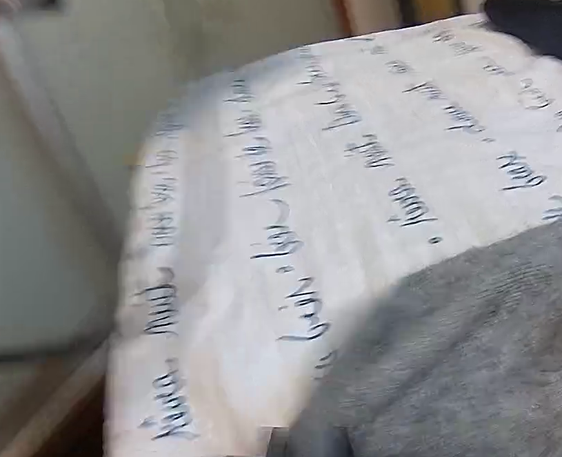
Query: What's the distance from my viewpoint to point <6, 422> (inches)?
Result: 32.9 in.
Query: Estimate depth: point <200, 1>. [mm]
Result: 987 mm.
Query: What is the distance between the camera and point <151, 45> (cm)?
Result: 92.8 cm.
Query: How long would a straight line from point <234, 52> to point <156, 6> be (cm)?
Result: 23.2 cm.
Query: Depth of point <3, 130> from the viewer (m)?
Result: 0.744 m.
